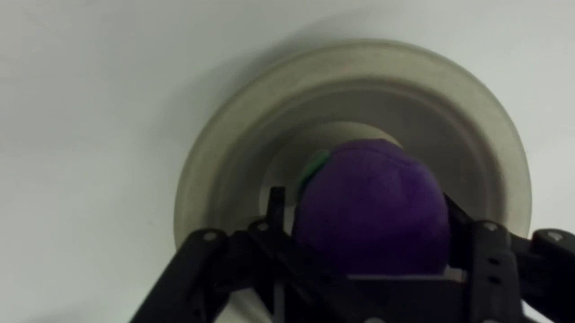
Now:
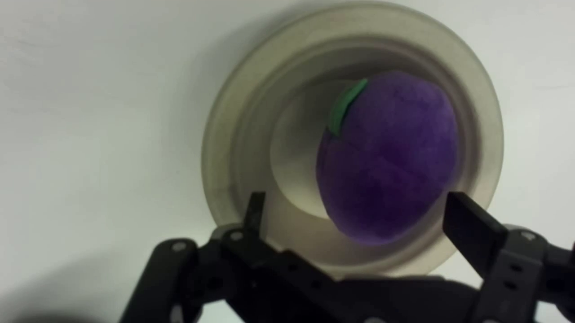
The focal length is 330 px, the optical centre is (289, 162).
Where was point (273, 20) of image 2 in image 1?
[262, 56]
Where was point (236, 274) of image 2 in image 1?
on the gripper
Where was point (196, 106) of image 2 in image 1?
[174, 152]
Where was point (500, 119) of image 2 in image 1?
[527, 173]
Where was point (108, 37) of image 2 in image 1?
[72, 75]
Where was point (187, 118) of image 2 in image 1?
[163, 164]
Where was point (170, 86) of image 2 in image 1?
[144, 129]
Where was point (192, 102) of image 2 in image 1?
[169, 146]
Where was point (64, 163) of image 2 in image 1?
[23, 215]
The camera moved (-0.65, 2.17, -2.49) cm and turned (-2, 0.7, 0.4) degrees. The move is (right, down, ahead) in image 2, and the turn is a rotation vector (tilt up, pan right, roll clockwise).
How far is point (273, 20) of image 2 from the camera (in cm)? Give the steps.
In image 1: (262, 56)
Lens distortion: small
Without the rotation = (262, 56) rotated by (2, -0.7, -0.4) degrees = (257, 43)
Parallax in y = 43 - 20 = 23 px
Pixels from centre = 43 - 162 = -119 px
Depth = (focal length * move down - pixels from centre * move ahead) / parallax = (330 * 2.17 - (-119) * (-2.49)) / 23 = (716.1 - 296.31) / 23 = 419.79 / 23 = 18.3 cm
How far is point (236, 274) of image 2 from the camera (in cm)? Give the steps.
In image 1: it moves with the camera, so can't triangulate
Depth: about 11.4 cm
